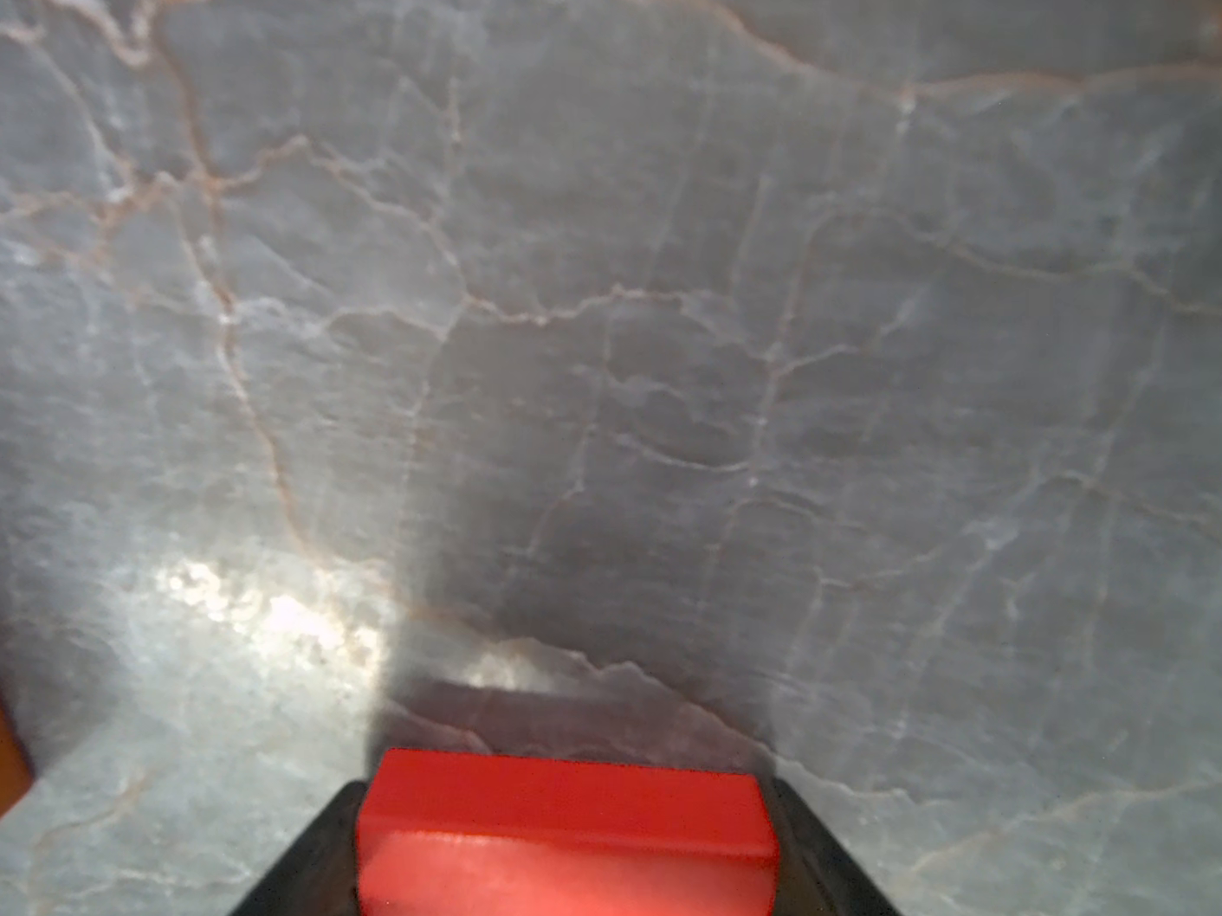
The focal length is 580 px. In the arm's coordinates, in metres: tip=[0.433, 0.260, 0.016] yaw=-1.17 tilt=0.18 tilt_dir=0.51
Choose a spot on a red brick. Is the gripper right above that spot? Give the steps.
Red brick: pixel (564, 902)
Going straight down, the gripper lands at: (557, 825)
Gap right in the picture ~ 0.002 m
Gap up in the picture ~ 0.001 m
Picture right, in the arm's axes = (cos(yaw), sin(yaw)) = (cos(-1.17), sin(-1.17)) = (0.390, -0.921)
Picture up, in the arm's axes = (-sin(yaw), cos(yaw)) = (0.921, 0.390)
Move = gap right * picture right + gap up * picture up = 0.002 * (0.390, -0.921) + 0.001 * (0.921, 0.390) = (0.002, -0.001) m
Goal = tip + move = (0.433, 0.260) + (0.002, -0.001) = (0.435, 0.259) m
Length of the move = sqrt(0.002**2 + (-0.001)**2) = 0.002 m
Lined up (within 0.02 m)? 0.002 < 0.02, so yes
